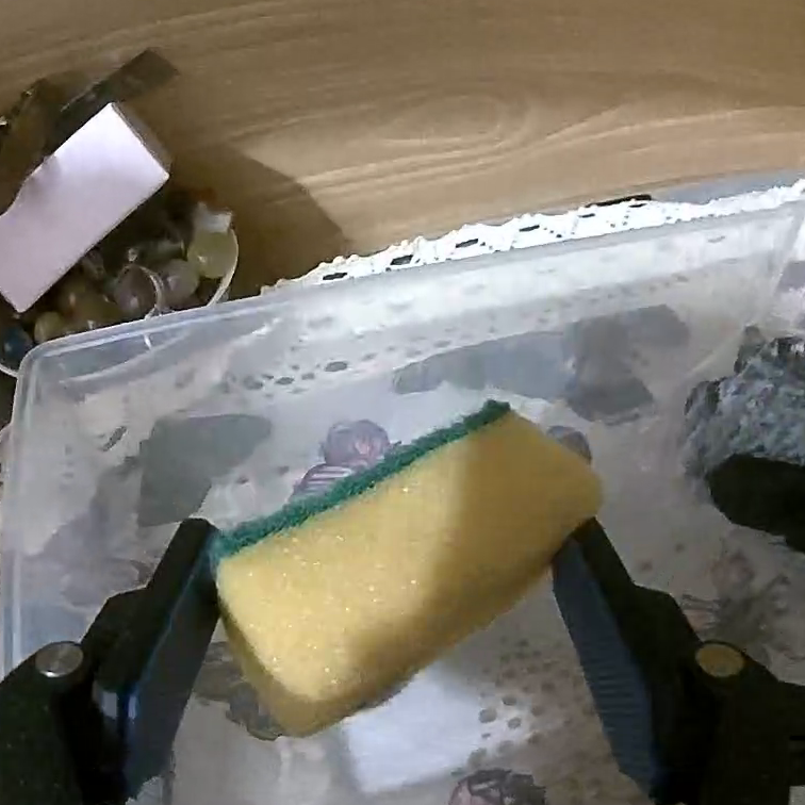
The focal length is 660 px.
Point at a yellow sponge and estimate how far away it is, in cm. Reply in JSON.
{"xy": [404, 549], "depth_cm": 9.8}
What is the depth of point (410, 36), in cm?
26.8
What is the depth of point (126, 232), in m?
0.225
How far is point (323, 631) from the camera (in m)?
0.090
